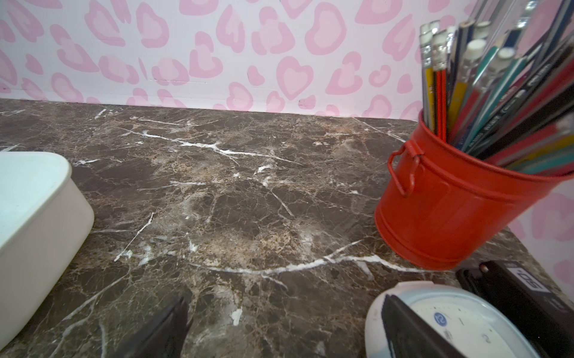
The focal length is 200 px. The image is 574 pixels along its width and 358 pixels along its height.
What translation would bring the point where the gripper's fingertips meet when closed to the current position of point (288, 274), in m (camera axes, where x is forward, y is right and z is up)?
(0.090, 0.003, -0.031)

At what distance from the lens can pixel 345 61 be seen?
14.90 inches

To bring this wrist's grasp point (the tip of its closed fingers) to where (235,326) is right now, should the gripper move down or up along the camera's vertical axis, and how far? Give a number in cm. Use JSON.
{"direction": "down", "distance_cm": 5.6}

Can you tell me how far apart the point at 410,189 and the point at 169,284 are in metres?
0.215

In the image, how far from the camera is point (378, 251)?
205 mm

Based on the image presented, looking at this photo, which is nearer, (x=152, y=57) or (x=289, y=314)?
(x=289, y=314)

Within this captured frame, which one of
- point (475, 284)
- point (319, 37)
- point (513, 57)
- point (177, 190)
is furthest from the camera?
point (319, 37)

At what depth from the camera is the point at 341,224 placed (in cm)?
22.7

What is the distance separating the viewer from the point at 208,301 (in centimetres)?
16.7

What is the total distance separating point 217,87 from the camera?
41.9cm

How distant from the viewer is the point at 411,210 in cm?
17.3

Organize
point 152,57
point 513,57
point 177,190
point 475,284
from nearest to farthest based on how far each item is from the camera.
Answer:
point 513,57 → point 475,284 → point 177,190 → point 152,57

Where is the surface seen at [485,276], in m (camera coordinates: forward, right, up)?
(0.168, 0.168, -0.076)

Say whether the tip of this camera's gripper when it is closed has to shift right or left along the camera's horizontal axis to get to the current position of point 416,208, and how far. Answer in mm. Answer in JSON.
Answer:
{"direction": "right", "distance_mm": 109}

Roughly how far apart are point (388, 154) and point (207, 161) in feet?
0.928

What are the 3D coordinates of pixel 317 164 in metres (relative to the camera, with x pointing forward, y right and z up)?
(0.300, 0.048, 0.021)

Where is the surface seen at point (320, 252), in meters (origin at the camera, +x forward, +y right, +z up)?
(0.202, 0.036, -0.068)

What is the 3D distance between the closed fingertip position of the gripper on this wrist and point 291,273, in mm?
96

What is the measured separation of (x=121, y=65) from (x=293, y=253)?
0.485m

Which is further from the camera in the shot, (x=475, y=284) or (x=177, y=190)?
(x=177, y=190)

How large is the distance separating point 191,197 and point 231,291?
12.2 centimetres

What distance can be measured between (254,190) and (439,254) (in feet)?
0.654

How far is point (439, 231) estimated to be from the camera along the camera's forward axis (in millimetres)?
163

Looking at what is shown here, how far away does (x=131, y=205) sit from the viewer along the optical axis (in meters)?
0.233

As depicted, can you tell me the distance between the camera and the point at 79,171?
27.0 centimetres

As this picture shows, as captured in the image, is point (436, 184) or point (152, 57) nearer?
point (436, 184)

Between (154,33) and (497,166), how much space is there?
50.5cm
